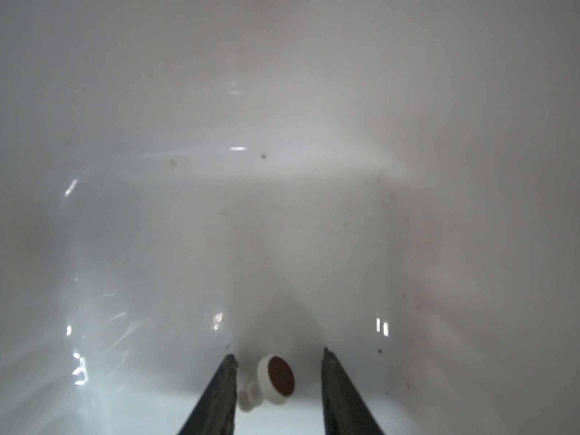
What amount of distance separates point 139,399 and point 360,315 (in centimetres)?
10.1

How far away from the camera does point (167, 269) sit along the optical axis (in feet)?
0.302

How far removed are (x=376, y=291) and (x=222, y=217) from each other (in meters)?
0.061

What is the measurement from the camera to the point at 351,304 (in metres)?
0.090

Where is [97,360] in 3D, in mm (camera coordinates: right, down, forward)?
(-83, 58, 100)

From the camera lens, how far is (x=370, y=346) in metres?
0.092

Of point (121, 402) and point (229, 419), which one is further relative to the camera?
point (121, 402)

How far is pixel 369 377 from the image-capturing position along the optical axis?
93 mm

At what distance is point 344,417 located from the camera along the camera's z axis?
63 mm

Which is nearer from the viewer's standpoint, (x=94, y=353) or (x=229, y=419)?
(x=229, y=419)

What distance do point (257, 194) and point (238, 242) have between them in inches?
0.71

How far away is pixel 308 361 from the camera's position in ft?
0.309

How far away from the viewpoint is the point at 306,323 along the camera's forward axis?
0.303 feet

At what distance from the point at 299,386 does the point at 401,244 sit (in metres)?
0.065

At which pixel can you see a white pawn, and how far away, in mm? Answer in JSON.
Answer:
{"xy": [277, 377], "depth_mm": 92}

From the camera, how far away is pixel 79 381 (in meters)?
0.101

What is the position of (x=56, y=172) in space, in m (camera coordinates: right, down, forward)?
(-0.086, -0.016, 0.087)
